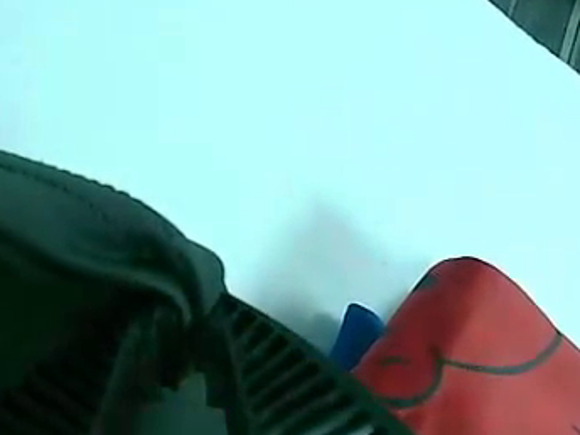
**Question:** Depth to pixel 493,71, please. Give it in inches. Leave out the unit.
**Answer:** 14.8

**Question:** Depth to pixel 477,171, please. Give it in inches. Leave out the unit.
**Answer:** 13.9

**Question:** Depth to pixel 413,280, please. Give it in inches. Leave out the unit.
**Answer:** 12.5

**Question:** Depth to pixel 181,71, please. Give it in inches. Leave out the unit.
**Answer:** 11.7

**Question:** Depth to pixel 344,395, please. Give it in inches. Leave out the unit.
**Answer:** 4.1

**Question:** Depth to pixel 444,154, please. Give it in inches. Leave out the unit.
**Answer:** 13.6

